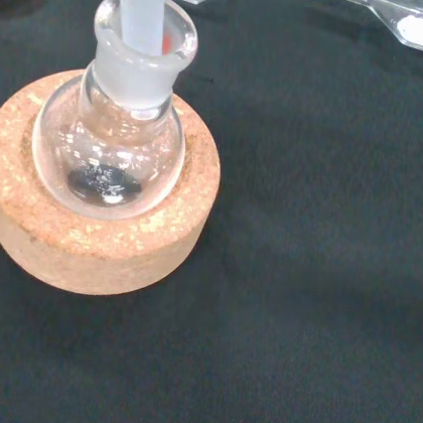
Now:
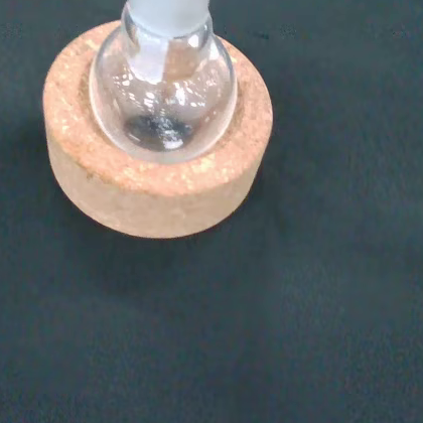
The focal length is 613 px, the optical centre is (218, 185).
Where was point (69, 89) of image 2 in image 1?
[11, 146]
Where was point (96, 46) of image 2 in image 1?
[39, 101]
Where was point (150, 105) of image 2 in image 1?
[96, 164]
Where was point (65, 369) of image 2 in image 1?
out of view
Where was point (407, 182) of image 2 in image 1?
[349, 226]
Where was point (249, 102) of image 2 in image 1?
[196, 156]
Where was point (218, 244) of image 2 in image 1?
[166, 297]
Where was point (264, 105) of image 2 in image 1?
[211, 158]
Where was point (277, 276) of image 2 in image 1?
[226, 328]
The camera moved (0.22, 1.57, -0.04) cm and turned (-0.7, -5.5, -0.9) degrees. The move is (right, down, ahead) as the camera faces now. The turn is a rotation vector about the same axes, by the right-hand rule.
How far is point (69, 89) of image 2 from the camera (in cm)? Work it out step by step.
Match in image 1: (11, 146)
Lens distortion: small
Without the rotation = (11, 146) rotated by (0.7, 5.5, 0.9) degrees = (75, 137)
Disparity in y = 137 − 89 = 48 px
Pixels from centre = 137 − 185 = -48 px
Depth = (focal length × move down − pixels from centre × move ahead) ÷ disparity = (613 × 1.57 − (-48) × (-0.04)) ÷ 48 = (962.41 − 1.92) ÷ 48 = 960.49 ÷ 48 = 20.0 cm
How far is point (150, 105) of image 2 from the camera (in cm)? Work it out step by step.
Match in image 1: (96, 164)
Lens distortion: small
Without the rotation = (96, 164) rotated by (0.7, 5.5, 0.9) degrees = (157, 155)
Disparity in y = 155 − 105 = 50 px
Pixels from centre = 155 − 185 = -30 px
Depth = (focal length × move down − pixels from centre × move ahead) ÷ disparity = (613 × 1.57 − (-30) × (-0.04)) ÷ 50 = (962.41 − 1.2) ÷ 50 = 961.21 ÷ 50 = 19.2 cm
